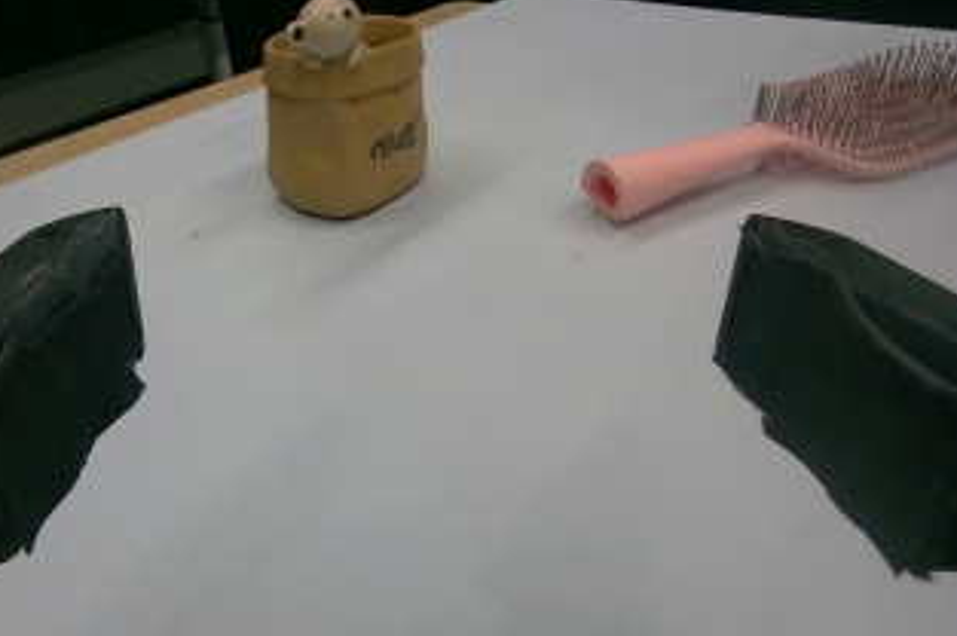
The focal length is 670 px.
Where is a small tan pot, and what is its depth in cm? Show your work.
Location: (347, 120)
Edges: (271, 119), (424, 113)
Size in pixels = √((424 - 271)² + (119 - 113)²) = 153 px
Real size ≈ 7.4 cm
Distance from the camera = focal length · real size / size in pixels = 670 · 7.4 / 153 = 32.4 cm
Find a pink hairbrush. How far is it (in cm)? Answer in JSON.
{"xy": [875, 120], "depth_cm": 33.3}
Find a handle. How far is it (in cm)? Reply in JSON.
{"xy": [631, 181], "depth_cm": 29.0}
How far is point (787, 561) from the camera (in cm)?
16.8
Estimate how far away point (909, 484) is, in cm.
6.6
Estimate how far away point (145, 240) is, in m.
0.325
